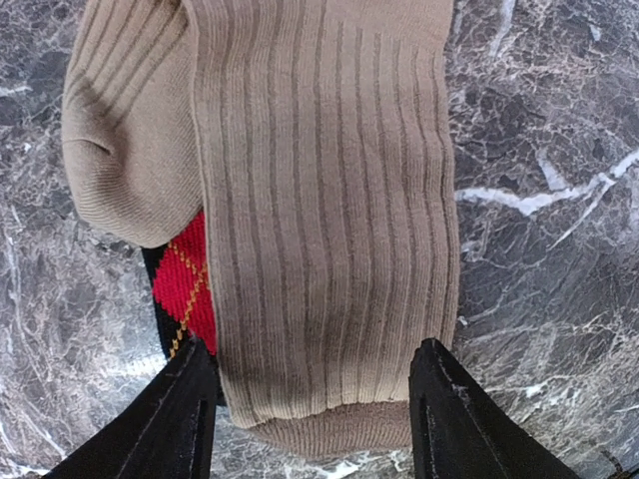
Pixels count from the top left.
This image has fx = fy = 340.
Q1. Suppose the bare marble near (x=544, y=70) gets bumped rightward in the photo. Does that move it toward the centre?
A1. no

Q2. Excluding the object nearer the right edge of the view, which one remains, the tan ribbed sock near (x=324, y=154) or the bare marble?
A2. the tan ribbed sock

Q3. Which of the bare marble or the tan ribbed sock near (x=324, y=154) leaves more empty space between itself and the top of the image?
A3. the tan ribbed sock

